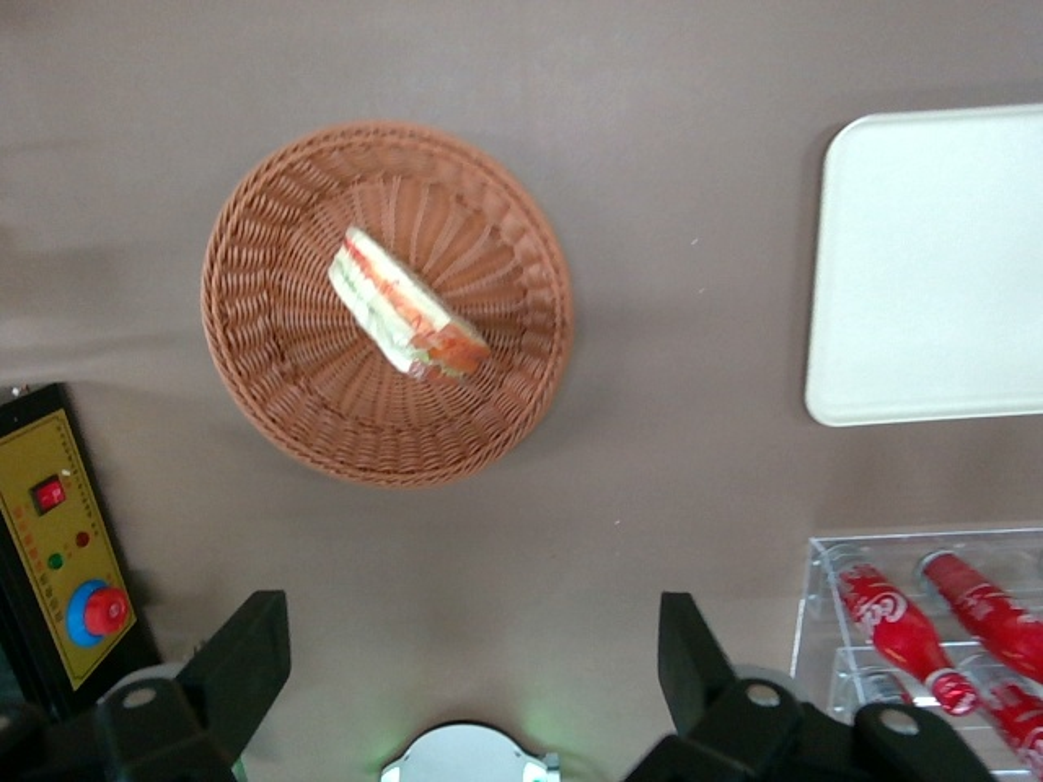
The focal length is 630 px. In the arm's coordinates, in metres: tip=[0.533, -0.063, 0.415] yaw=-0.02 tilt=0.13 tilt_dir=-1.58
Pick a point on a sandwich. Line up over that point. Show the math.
Sandwich: pixel (404, 307)
Going straight down, the gripper lands at: (507, 326)
Error right in the picture ≈ -0.071 m
Error up in the picture ≈ 0.032 m
Picture right, in the arm's axes = (cos(yaw), sin(yaw)) = (cos(-0.02), sin(-0.02)) = (1.000, -0.020)
Picture up, in the arm's axes = (-sin(yaw), cos(yaw)) = (0.020, 1.000)
Move = error right * picture right + error up * picture up = -0.071 * (1.000, -0.020) + 0.032 * (0.020, 1.000) = (-0.070, 0.033) m
Target = tip + move = (0.533, -0.063) + (-0.070, 0.033) = (0.463, -0.030) m
Length of the move = sqrt((-0.070)^2 + 0.033^2) = 0.077 m
Lined up before moving (within 0.02 m)? 0.077 >= 0.02, so no
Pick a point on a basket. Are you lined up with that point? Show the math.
Basket: pixel (279, 391)
Going straight down, the gripper lands at: (507, 326)
Error right in the picture ≈ -0.198 m
Error up in the picture ≈ -0.052 m
Picture right, in the arm's axes = (cos(yaw), sin(yaw)) = (cos(-0.02), sin(-0.02)) = (1.000, -0.020)
Picture up, in the arm's axes = (-sin(yaw), cos(yaw)) = (0.020, 1.000)
Move = error right * picture right + error up * picture up = -0.198 * (1.000, -0.020) + (-0.052) * (0.020, 1.000) = (-0.199, -0.048) m
Target = tip + move = (0.533, -0.063) + (-0.199, -0.048) = (0.334, -0.111) m
Length of the move = sqrt((-0.199)^2 + (-0.048)^2) = 0.205 m
Lined up (within 0.02 m)? 0.205 >= 0.02, so no
